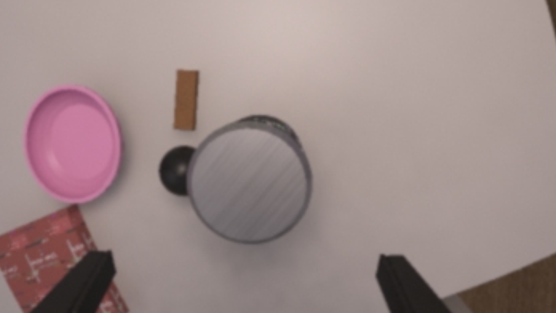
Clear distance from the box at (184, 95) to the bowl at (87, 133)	4.5 cm
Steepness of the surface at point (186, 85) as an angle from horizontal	1 degree
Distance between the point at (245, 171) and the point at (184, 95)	12.6 cm
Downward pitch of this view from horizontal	81 degrees
